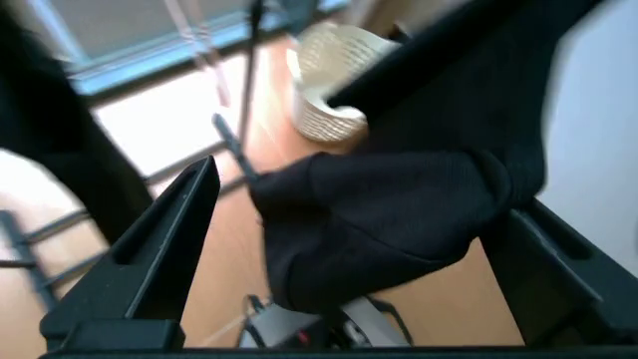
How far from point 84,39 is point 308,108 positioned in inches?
30.00

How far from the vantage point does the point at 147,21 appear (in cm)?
113.4

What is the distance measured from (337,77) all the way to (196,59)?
1.925 feet

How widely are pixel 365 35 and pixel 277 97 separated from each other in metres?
0.436

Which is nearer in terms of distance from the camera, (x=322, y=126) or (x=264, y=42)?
(x=322, y=126)

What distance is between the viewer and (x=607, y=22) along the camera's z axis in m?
0.931

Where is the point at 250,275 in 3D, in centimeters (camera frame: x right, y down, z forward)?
(-22.7, 34.5, 115.2)

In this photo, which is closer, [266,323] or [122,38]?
[266,323]

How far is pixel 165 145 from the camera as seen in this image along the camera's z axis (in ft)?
3.986

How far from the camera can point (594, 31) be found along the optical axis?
0.964m

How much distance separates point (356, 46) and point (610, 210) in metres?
1.098

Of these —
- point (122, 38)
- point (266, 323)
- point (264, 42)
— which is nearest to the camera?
point (266, 323)

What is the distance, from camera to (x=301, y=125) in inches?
50.51

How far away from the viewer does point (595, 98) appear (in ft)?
3.365

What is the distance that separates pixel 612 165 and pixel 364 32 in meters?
0.969

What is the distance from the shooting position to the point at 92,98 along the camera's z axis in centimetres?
117.0

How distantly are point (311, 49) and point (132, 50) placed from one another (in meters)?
0.668

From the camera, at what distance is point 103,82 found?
1169 mm

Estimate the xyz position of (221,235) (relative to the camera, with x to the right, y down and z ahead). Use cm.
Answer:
(-33.5, 20.6, 117.1)

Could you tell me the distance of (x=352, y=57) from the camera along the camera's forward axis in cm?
131.5

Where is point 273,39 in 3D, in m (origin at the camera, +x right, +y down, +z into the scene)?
(-0.189, -0.642, 1.494)

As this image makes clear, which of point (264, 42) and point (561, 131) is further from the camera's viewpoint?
point (264, 42)

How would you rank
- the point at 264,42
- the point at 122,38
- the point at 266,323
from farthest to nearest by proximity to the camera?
the point at 264,42 > the point at 122,38 > the point at 266,323
